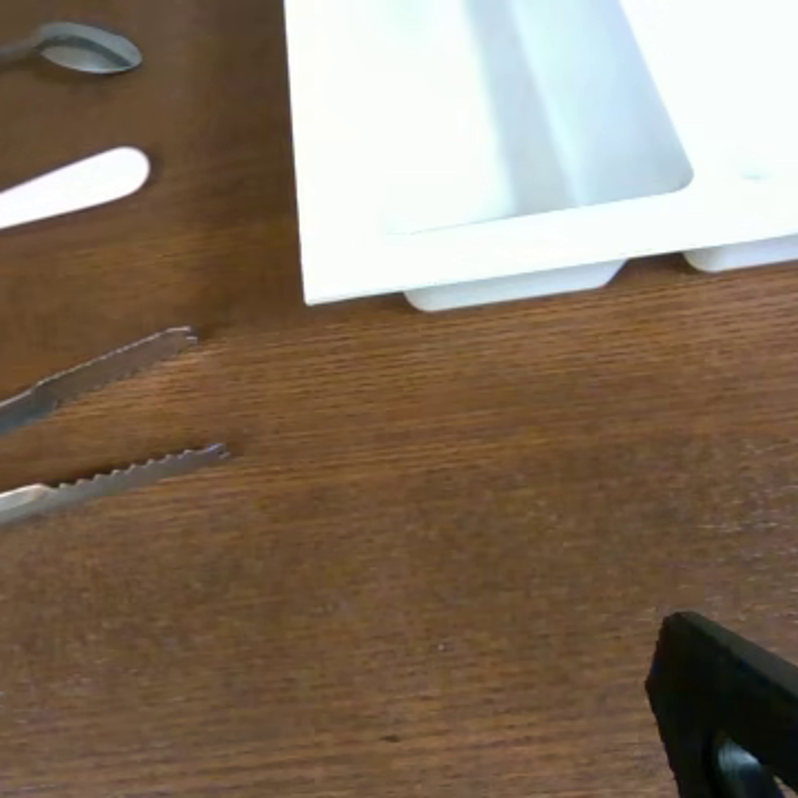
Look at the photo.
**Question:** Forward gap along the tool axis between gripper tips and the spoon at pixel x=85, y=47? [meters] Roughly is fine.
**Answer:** 0.25

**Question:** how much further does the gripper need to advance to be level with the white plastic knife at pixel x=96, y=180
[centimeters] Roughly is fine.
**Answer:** 19

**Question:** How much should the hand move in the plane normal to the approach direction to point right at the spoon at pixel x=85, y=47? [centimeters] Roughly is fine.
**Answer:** 9 to the left, 7 up

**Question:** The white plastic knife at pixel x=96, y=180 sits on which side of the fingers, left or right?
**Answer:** left

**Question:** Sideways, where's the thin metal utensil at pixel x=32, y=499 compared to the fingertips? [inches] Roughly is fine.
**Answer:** 3 to the left

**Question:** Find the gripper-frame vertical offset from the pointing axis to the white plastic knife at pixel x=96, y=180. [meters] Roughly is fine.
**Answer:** 0.03 up

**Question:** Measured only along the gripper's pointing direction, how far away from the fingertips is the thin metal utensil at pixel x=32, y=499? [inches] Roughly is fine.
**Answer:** 4

